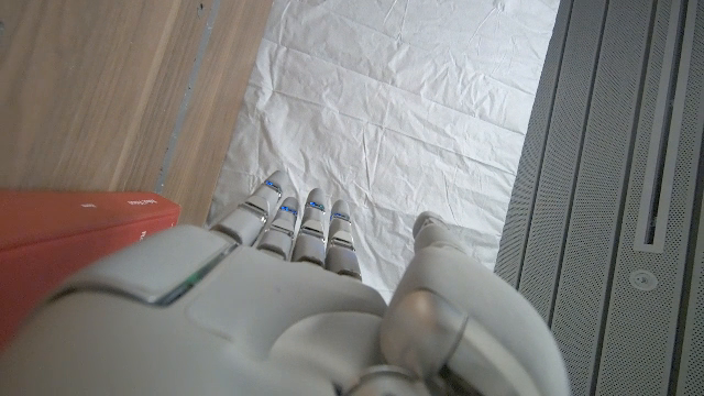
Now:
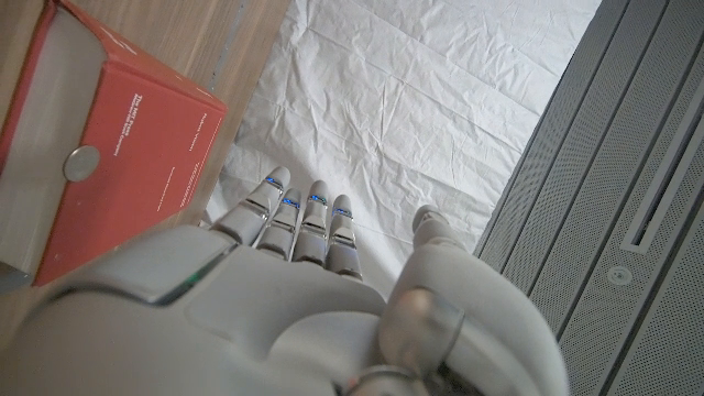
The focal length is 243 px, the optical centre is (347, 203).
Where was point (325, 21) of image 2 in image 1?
[291, 81]
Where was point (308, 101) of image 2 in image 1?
[284, 165]
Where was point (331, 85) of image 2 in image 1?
[307, 143]
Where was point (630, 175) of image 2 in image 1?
[621, 173]
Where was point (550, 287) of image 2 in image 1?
[573, 303]
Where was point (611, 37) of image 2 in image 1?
[562, 50]
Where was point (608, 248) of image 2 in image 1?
[622, 251]
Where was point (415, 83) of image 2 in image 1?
[394, 125]
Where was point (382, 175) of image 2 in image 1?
[376, 227]
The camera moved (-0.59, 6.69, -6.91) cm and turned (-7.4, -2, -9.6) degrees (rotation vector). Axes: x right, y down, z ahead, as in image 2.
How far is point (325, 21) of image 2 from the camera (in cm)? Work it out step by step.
Match in image 1: (291, 81)
Lens distortion: small, but non-square pixels can throw off triangulation
Depth ≈ 63.7 cm
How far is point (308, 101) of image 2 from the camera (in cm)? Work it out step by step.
Match in image 1: (284, 165)
Lens distortion: small, but non-square pixels can throw off triangulation
Depth ≈ 64.9 cm
